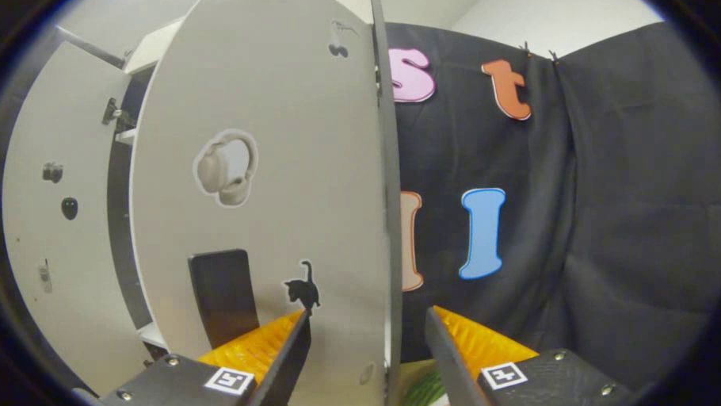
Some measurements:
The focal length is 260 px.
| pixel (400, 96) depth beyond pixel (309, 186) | 0.486 metres |
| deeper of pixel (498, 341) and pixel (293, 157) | pixel (293, 157) |
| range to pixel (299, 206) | 0.181 metres |
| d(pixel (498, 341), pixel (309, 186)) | 0.169 metres |
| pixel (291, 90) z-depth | 0.174 metres |
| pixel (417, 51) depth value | 0.688 metres |
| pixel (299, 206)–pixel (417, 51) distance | 0.802 metres |
